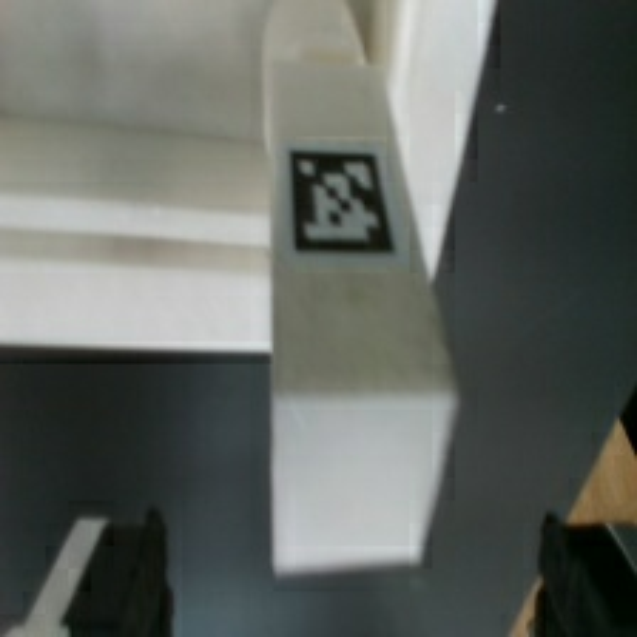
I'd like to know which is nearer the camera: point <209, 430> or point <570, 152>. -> point <570, 152>
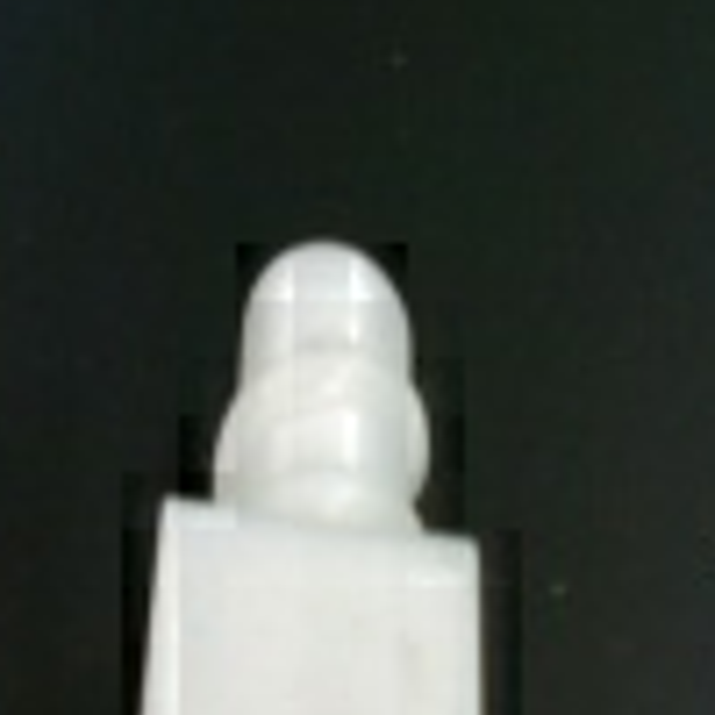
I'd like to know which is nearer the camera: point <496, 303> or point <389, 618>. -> point <389, 618>
